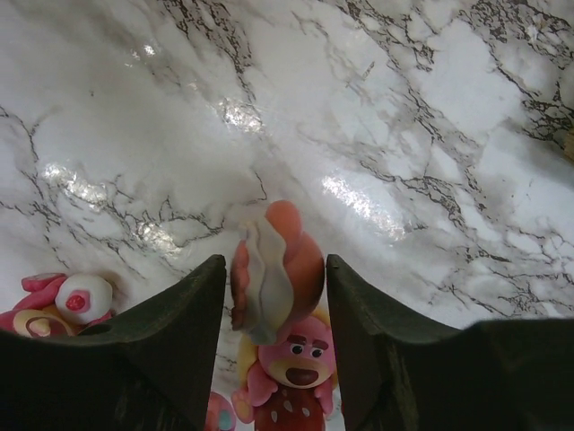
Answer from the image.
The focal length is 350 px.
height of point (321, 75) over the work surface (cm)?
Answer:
It's 0.0cm up.
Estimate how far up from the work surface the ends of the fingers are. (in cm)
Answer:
The drop is 3.2cm.
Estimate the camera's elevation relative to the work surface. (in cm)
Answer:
It's 17.5cm up.
